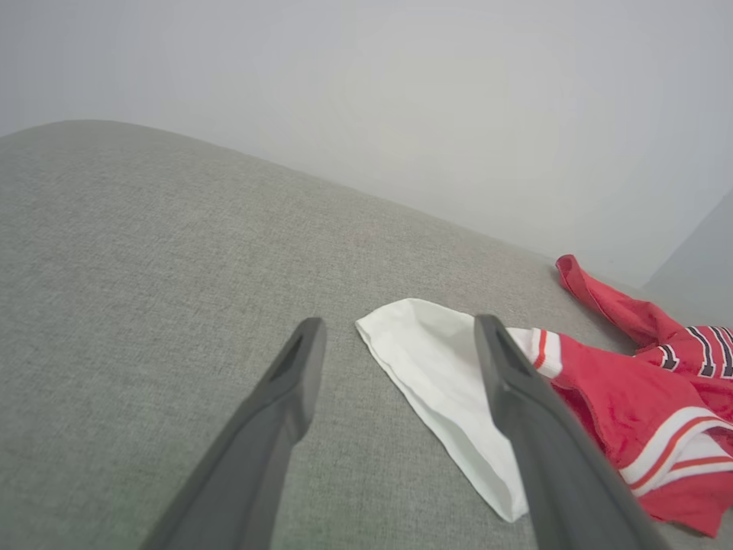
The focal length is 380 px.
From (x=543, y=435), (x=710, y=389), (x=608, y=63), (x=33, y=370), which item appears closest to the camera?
(x=543, y=435)

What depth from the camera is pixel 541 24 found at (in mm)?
465

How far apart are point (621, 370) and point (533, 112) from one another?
1.516 feet

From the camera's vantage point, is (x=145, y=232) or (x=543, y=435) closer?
(x=543, y=435)

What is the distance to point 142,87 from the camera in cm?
53.9

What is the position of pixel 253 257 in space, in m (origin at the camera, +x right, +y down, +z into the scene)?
(-0.074, -0.012, 0.256)

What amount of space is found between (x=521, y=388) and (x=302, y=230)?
0.809 ft

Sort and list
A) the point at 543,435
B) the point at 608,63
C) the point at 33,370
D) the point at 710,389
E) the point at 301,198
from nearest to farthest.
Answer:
the point at 543,435, the point at 33,370, the point at 710,389, the point at 301,198, the point at 608,63

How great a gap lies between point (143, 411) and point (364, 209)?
24.3 centimetres

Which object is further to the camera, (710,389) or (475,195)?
(475,195)

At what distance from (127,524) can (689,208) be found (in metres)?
0.860

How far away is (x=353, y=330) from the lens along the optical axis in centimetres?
22.9

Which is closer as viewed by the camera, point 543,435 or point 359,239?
point 543,435

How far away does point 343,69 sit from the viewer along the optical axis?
513mm

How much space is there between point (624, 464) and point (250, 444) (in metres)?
0.192

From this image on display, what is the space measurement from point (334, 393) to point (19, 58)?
2.175ft

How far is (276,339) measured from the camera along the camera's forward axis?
0.687 feet

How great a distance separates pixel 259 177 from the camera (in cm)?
35.8

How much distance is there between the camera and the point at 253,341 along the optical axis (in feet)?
0.673

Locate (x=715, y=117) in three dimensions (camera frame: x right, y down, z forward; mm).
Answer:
(562, -255, 521)

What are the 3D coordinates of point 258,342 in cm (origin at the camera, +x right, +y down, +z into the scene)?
(-5.7, 3.6, 20.5)

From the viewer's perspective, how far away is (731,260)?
27.05 inches

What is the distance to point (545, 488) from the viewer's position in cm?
5.9
